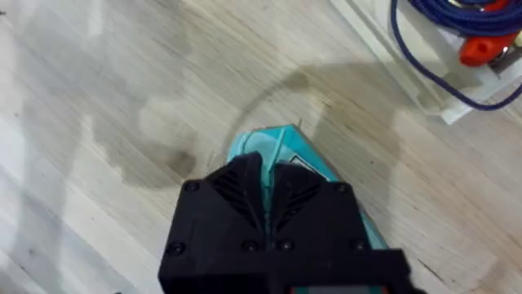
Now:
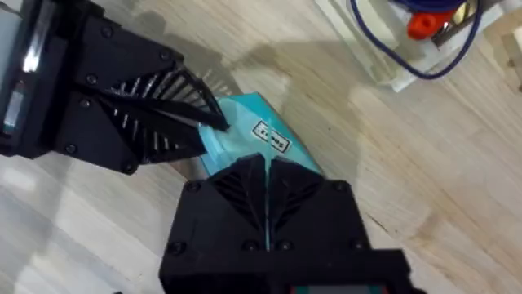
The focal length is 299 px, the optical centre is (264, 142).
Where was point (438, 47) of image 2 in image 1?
[498, 75]
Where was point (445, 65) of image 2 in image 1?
[508, 94]
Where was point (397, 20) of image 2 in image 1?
[447, 45]
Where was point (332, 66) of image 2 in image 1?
[374, 96]
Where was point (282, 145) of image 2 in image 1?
hidden
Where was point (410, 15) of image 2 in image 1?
[462, 40]
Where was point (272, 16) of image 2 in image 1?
[308, 46]
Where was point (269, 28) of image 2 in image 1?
[306, 59]
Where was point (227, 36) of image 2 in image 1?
[263, 67]
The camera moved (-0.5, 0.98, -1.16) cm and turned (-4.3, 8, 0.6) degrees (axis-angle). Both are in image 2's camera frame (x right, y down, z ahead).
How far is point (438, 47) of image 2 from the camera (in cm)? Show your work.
Match in image 1: (498, 75)
Lens distortion: small
Without the rotation = (498, 75) rotated by (4.3, -8, -0.6) degrees = (440, 56)
Shift in y = 56 - 47 = 9 px, too small to triangulate
Depth by eye ≈ 22.8 cm
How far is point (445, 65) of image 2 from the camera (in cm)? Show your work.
Match in image 1: (508, 94)
Lens distortion: small
Without the rotation = (508, 94) rotated by (4.3, -8, -0.6) degrees = (447, 74)
Shift in y = 74 - 65 = 9 px, too small to triangulate
Depth by eye ≈ 25.1 cm
